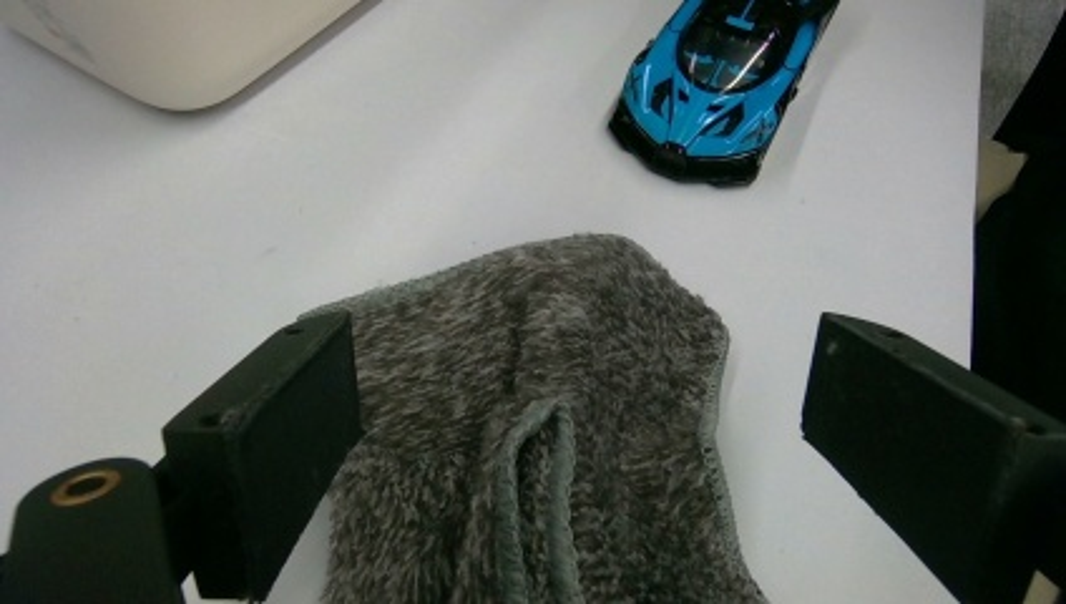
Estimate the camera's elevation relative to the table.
17.7 cm
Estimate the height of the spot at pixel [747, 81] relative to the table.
2.3 cm
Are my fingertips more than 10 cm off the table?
No
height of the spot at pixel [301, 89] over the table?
0.0 cm
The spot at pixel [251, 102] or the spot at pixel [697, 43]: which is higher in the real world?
The spot at pixel [697, 43]
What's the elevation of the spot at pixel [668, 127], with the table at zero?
1.7 cm
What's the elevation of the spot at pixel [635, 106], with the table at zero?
1.7 cm
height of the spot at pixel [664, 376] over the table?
2.1 cm
